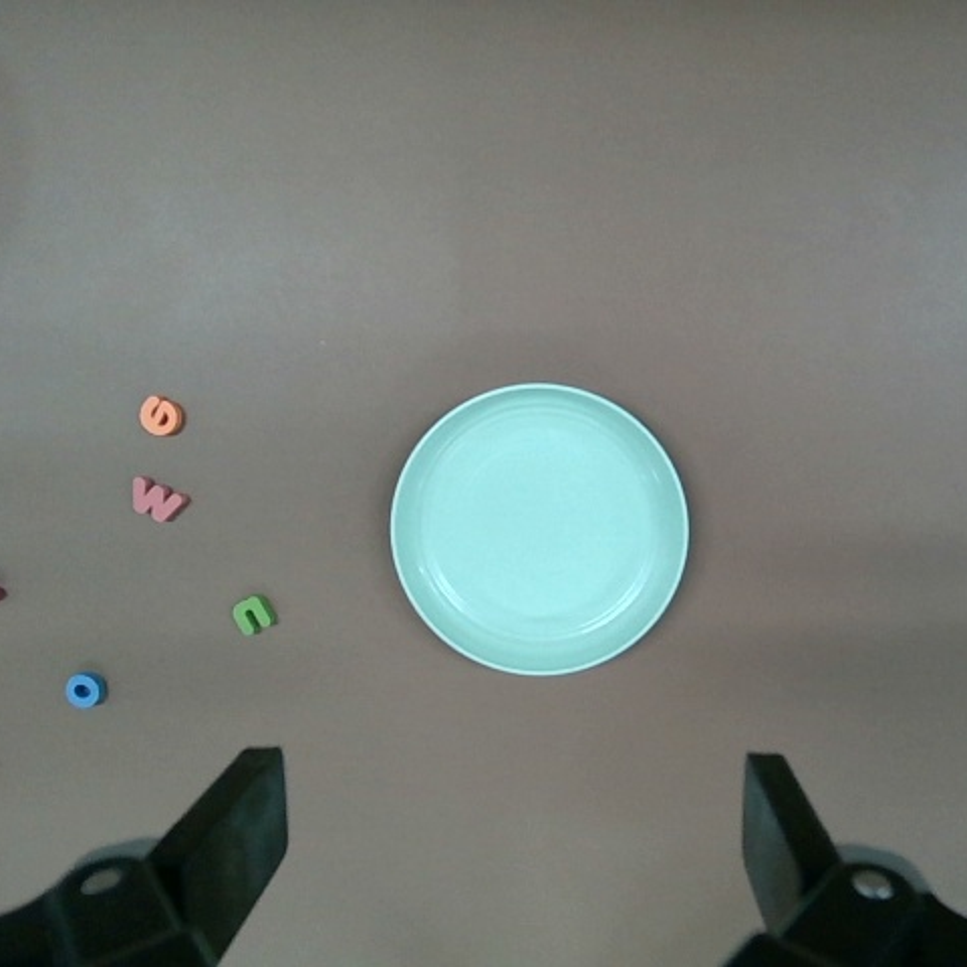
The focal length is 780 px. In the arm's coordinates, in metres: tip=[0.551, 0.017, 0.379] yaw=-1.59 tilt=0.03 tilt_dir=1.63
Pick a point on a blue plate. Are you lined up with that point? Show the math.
Blue plate: pixel (538, 524)
Spot straight below the gripper: (567, 509)
Error right in the image ≈ -0.020 m
Error up in the image ≈ -0.010 m
Image right, in the arm's axes = (cos(yaw), sin(yaw)) = (cos(-1.59), sin(-1.59)) = (-0.019, -1.000)
Image up, in the arm's axes = (-sin(yaw), cos(yaw)) = (1.000, -0.019)
Move = error right · image right + error up · image up = -0.020 · (-0.019, -1.000) + (-0.010) · (1.000, -0.019) = (-0.010, 0.020) m
Target = tip + move = (0.551, 0.017) + (-0.010, 0.020) = (0.541, 0.037) m
Distance to move = √((-0.010)² + 0.020²) = 0.022 m
Lined up (within 0.02 m)? 0.022 ≥ 0.02, so no
